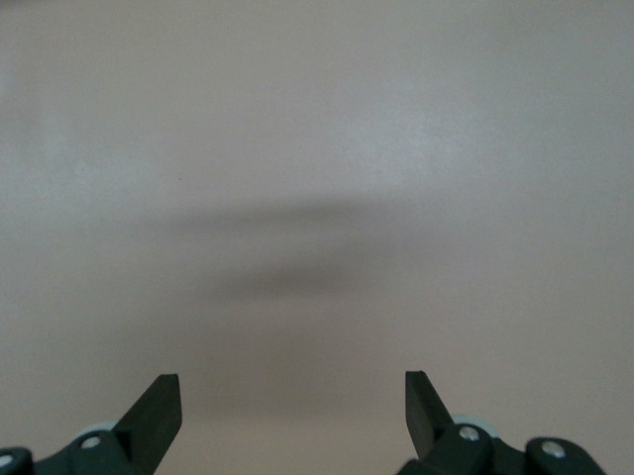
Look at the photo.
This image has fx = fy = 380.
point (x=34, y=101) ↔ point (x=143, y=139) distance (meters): 0.18
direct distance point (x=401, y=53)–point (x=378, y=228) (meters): 0.23
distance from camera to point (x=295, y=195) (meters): 0.54
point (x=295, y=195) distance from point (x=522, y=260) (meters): 0.32
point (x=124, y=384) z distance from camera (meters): 0.61
